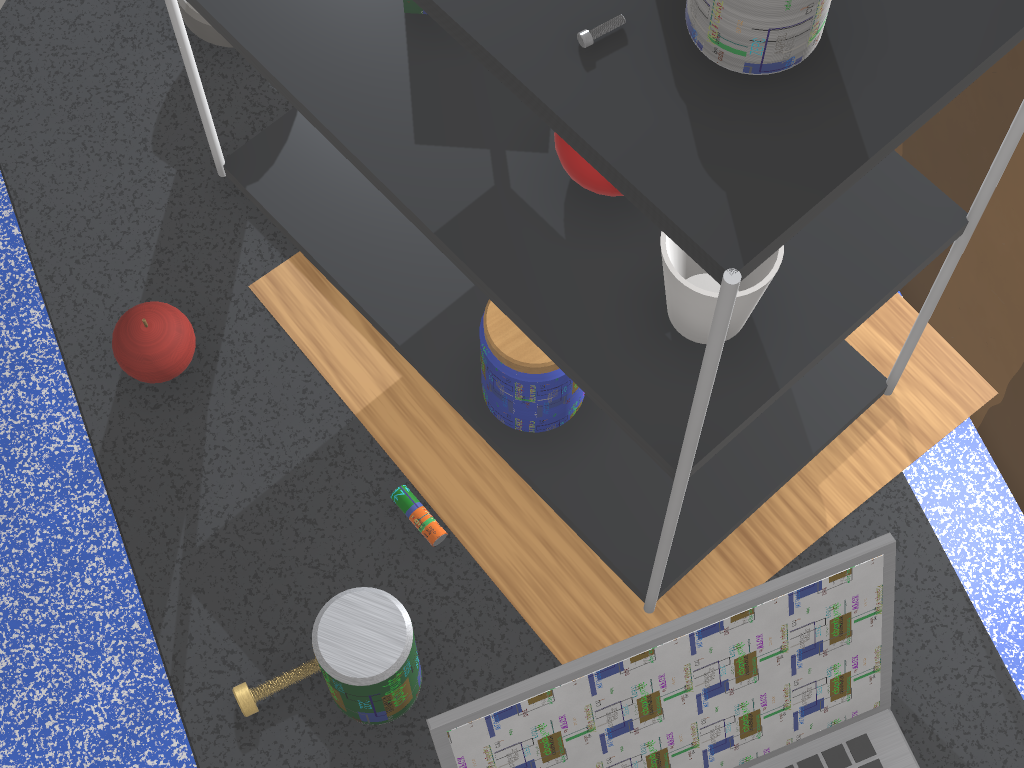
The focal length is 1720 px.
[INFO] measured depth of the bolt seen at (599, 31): 0.82 m.
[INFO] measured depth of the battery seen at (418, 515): 1.27 m.
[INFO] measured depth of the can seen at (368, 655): 1.11 m.
